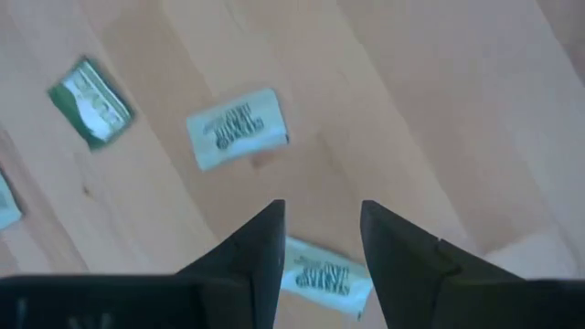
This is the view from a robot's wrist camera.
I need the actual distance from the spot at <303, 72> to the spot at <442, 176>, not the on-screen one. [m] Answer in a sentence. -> The direct distance between the spot at <303, 72> and the spot at <442, 176> works out to 0.102 meters.
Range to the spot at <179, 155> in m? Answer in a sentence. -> Seen from the camera, the spot at <179, 155> lies at a depth of 0.190 meters.
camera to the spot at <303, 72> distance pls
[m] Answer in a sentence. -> The distance from the camera to the spot at <303, 72> is 0.177 meters.
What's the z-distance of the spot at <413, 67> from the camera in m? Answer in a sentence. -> The camera sees the spot at <413, 67> at a depth of 0.169 meters.
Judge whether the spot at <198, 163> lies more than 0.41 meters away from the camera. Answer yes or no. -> No
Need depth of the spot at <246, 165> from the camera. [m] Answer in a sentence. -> The spot at <246, 165> is at a depth of 0.185 meters.
